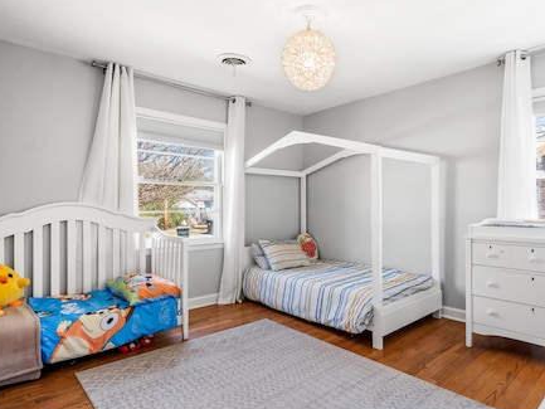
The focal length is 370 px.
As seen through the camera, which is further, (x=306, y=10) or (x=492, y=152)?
(x=492, y=152)

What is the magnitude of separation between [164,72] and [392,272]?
2890mm

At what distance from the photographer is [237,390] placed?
85.7 inches

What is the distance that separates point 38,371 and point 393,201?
3.17 meters

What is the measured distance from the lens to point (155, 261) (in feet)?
11.5

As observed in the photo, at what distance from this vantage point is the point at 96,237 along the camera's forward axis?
3.35 meters

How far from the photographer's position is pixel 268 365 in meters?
2.48

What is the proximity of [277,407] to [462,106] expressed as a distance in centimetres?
289

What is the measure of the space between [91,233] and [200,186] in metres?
1.18

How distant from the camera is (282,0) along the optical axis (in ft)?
7.38

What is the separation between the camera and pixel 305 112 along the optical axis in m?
4.79

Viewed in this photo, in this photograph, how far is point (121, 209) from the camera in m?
3.45

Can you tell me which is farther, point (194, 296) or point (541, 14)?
point (194, 296)

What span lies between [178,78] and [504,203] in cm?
320

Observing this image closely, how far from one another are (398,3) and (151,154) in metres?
2.68

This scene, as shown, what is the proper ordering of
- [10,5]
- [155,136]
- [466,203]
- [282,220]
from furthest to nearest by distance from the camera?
[282,220]
[155,136]
[466,203]
[10,5]

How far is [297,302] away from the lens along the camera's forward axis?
332 centimetres

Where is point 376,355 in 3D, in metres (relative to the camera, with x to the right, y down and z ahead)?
(0.75, 1.08, 2.54)

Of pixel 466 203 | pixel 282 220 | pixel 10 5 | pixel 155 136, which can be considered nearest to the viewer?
pixel 10 5

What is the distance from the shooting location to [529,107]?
8.72 ft

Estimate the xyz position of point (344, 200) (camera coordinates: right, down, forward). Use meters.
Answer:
(0.87, -0.05, 4.29)

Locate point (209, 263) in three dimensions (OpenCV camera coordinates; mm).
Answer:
(-649, 634, 4060)

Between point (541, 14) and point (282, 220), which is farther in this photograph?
point (282, 220)
